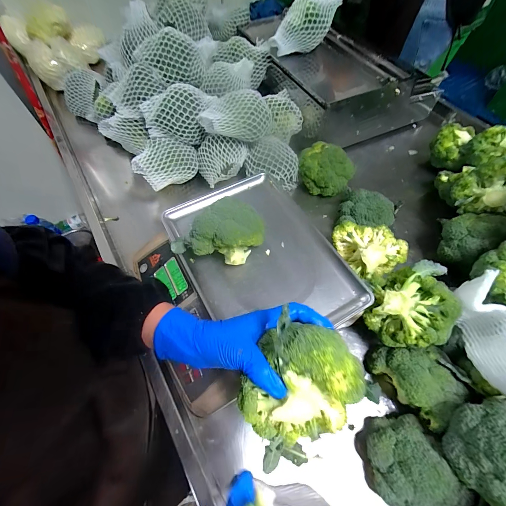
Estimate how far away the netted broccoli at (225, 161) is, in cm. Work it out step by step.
Edges: (212, 134), (212, 188)
Physical span ~ 12.8 cm
Span in pixels = 188 - 134 = 54 px
Focal length ~ 260 px
Depth = focal length * physical span / span in pixels = 260 * 12.8 / 54 = 61.6 cm
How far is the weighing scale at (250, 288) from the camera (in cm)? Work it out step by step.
Edges: (186, 406), (368, 288)
Physical span ~ 40.0 cm
Span in pixels = sqrt((368 - 186)**2 + (406 - 288)**2) = 217 px
Depth = focal length * physical span / span in pixels = 260 * 40.0 / 217 = 47.9 cm
